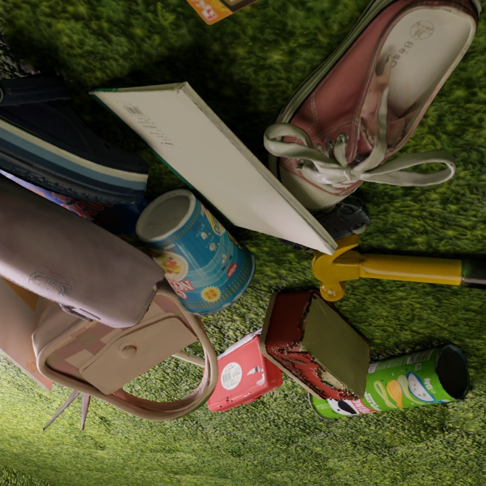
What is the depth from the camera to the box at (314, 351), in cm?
77.5
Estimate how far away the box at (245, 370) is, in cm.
92.2
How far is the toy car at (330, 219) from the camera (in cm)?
59.4
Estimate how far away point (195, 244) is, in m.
0.597
